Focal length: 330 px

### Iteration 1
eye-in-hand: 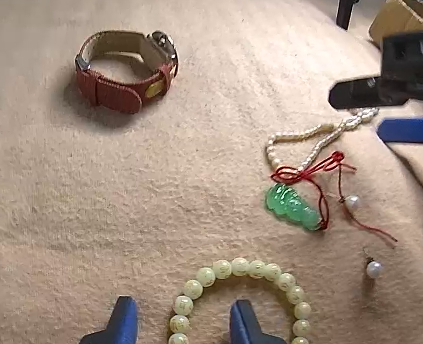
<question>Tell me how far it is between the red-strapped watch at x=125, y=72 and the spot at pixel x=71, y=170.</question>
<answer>7.8 cm</answer>
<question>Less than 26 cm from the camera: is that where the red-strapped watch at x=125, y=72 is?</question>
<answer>yes</answer>

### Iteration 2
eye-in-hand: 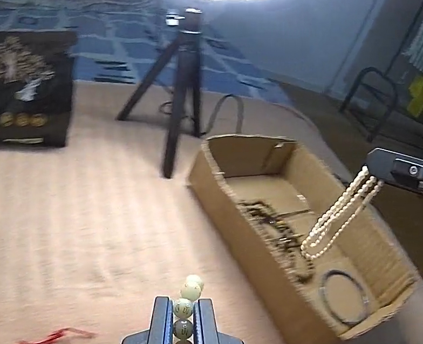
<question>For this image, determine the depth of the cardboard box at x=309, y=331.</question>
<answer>24.3 cm</answer>
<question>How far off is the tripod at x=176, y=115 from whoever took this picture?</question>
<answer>39.6 cm</answer>
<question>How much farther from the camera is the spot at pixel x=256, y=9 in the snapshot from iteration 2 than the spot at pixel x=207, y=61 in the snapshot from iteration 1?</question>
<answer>145.4 cm</answer>
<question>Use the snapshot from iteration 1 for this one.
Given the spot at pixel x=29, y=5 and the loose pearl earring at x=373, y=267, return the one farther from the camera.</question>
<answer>the spot at pixel x=29, y=5</answer>

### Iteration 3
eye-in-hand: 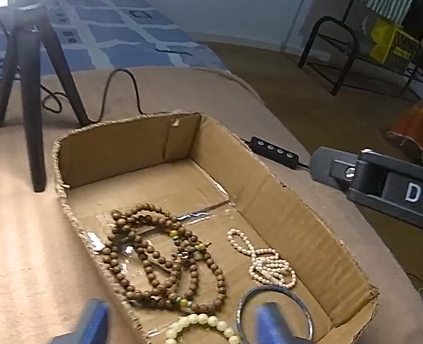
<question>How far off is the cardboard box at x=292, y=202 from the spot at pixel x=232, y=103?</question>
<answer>28.1 cm</answer>
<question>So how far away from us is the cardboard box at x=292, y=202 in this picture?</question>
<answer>29.1 cm</answer>
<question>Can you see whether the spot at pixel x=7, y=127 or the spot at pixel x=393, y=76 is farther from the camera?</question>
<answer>the spot at pixel x=393, y=76</answer>
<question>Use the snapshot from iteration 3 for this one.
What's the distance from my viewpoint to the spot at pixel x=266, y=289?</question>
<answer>26.8 cm</answer>
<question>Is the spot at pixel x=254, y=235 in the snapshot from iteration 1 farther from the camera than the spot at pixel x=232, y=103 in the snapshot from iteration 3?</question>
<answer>no</answer>
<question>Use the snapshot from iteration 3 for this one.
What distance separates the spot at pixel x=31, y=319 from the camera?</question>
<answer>19.8 cm</answer>
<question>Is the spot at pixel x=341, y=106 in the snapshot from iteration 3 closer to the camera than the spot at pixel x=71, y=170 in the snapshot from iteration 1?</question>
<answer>no</answer>
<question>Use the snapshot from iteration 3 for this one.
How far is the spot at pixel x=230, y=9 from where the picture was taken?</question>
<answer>173.5 cm</answer>
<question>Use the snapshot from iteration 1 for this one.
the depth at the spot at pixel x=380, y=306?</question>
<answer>14.1 cm</answer>
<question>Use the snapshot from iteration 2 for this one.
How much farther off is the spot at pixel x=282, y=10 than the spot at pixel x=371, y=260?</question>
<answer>134.9 cm</answer>
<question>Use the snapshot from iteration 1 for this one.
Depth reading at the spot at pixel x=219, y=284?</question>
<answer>13.2 cm</answer>
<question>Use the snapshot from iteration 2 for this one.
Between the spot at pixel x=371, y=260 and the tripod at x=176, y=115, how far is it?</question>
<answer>29.6 cm</answer>
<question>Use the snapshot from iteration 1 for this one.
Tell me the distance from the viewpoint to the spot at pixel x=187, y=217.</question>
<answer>14.6 cm</answer>
